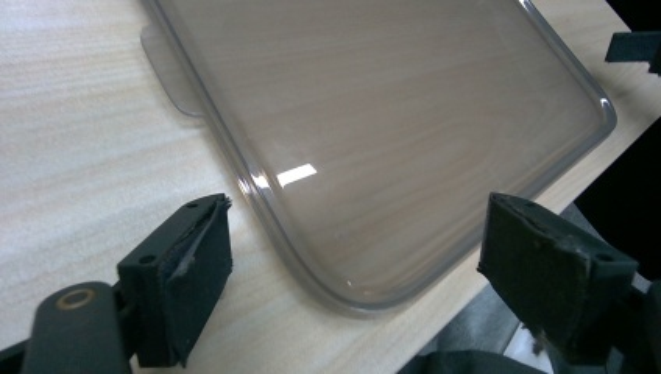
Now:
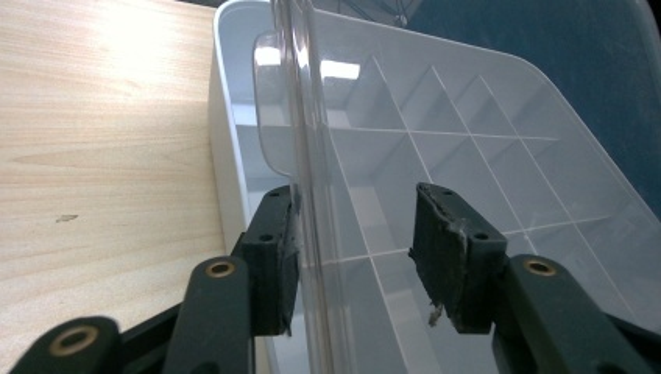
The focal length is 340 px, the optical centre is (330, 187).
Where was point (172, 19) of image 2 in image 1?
out of view
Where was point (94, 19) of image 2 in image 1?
out of view
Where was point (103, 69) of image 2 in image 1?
out of view
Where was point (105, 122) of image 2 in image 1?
out of view
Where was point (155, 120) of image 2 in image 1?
out of view
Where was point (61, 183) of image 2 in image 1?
out of view
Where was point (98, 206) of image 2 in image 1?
out of view
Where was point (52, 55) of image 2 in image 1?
out of view
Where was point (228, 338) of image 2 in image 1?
on the gripper
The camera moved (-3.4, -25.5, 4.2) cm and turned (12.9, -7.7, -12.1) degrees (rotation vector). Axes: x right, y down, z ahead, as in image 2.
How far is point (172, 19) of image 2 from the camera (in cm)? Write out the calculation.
Match in image 1: out of view, so can't triangulate
Estimated depth ≈ 27.3 cm
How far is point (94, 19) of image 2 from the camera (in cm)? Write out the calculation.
Match in image 1: out of view, so can't triangulate
Estimated depth ≈ 24.2 cm
